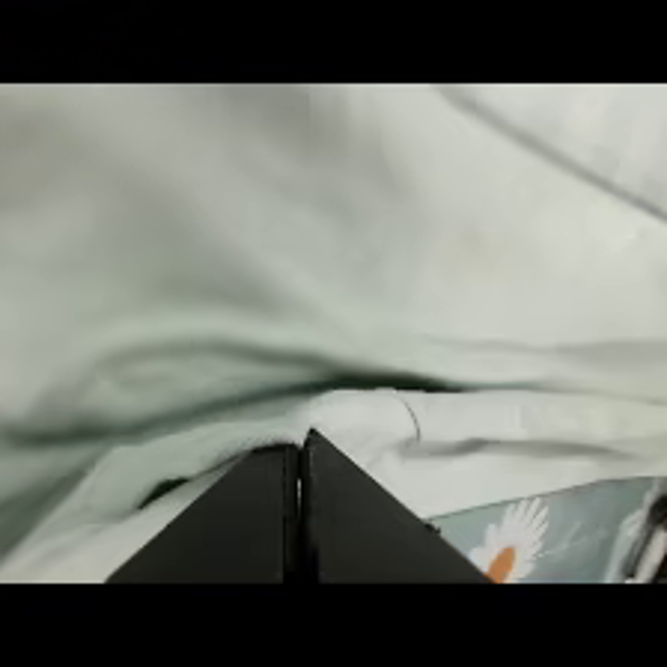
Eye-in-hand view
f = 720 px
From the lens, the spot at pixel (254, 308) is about 277 mm away.
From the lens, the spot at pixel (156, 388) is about 261 mm away.
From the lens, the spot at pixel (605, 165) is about 416 mm away.
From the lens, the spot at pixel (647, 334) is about 520 mm away.
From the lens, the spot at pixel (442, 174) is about 319 mm away.
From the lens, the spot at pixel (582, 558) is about 635 mm away.
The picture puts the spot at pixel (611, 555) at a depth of 685 mm.
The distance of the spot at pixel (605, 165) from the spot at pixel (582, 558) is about 373 mm.
